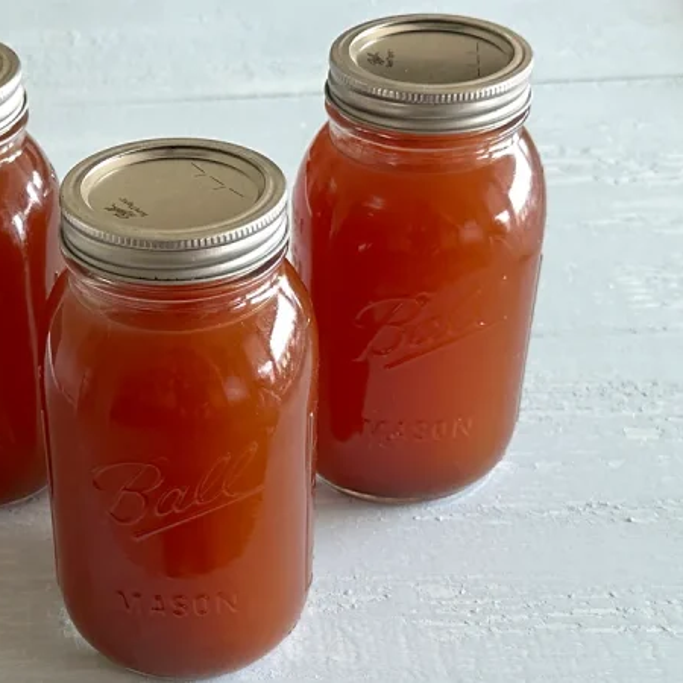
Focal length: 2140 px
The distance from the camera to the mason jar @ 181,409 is 793 millimeters.
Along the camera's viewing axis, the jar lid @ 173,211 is 795 millimeters out.
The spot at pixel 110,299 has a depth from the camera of 796 millimeters.
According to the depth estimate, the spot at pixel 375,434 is 931 millimeters from the camera.
